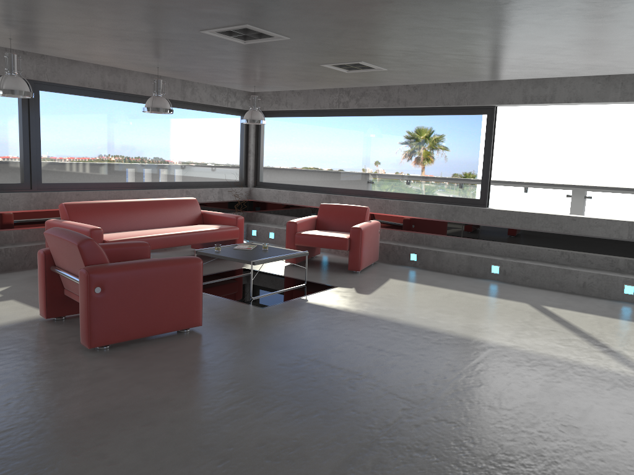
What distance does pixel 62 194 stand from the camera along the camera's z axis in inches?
306

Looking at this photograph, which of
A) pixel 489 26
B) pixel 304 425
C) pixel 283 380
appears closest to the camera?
pixel 304 425

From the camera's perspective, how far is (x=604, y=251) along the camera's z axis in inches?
284

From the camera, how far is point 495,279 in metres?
7.73

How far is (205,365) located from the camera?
415 cm

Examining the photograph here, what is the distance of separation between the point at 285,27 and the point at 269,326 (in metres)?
2.66

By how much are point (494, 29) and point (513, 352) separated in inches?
105

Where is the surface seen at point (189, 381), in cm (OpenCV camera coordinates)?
(-89, 101, 384)

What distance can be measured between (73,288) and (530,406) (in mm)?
3803

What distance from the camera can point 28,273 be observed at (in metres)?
6.92

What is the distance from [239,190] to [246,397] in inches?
289

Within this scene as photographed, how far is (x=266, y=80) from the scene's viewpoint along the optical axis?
7.66m

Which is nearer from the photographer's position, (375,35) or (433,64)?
(375,35)

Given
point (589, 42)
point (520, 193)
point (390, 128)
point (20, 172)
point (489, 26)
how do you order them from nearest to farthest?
point (489, 26), point (589, 42), point (20, 172), point (390, 128), point (520, 193)

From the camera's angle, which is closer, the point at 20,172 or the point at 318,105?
the point at 20,172

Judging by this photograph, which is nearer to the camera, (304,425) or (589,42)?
(304,425)

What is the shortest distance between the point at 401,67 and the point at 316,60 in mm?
970

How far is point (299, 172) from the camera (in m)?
10.3

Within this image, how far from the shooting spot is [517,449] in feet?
10.2

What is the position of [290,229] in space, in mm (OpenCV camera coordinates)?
(-384, -122, 8021)

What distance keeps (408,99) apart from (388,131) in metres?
0.68

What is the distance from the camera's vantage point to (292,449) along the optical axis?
300 centimetres

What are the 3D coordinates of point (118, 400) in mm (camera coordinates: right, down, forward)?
(-1264, 1039, 3497)
